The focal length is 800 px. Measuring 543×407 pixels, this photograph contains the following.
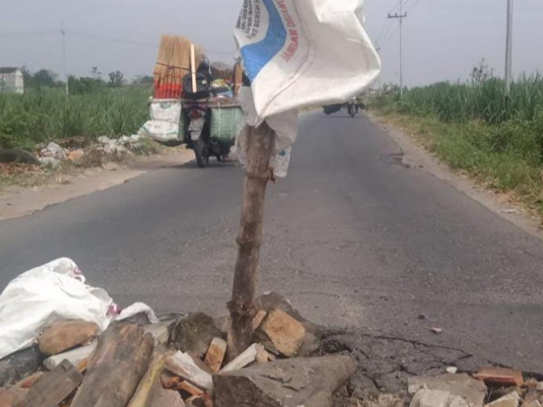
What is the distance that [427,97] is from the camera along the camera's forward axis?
140 ft

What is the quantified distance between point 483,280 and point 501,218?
11.7 feet

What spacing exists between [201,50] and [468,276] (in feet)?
34.2

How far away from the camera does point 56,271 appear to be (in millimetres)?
4984

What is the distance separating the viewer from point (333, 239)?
316 inches

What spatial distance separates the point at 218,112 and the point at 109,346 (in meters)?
11.3

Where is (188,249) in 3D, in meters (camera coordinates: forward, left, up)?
(7.54, 0.78, -0.43)

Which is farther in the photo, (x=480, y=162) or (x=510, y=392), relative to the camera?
(x=480, y=162)

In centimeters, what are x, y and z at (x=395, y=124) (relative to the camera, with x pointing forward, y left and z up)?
(3789, -587, 374)

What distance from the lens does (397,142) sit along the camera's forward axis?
24.5 meters

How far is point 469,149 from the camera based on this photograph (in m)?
17.1

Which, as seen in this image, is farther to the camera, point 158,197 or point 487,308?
point 158,197

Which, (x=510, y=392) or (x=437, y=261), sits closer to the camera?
(x=510, y=392)

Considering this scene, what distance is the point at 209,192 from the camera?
1216cm

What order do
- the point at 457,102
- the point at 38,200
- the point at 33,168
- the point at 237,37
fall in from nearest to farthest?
1. the point at 237,37
2. the point at 38,200
3. the point at 33,168
4. the point at 457,102

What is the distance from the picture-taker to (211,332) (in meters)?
4.33

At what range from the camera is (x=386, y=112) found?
53.5 meters

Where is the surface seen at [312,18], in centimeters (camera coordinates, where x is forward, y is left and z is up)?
(360, -18, 82)

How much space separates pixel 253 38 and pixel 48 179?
33.1 ft

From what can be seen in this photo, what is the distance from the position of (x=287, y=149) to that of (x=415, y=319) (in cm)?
171

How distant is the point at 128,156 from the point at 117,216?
836 centimetres

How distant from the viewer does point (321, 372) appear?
3.79m

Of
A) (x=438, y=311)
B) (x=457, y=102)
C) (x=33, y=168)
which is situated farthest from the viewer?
(x=457, y=102)
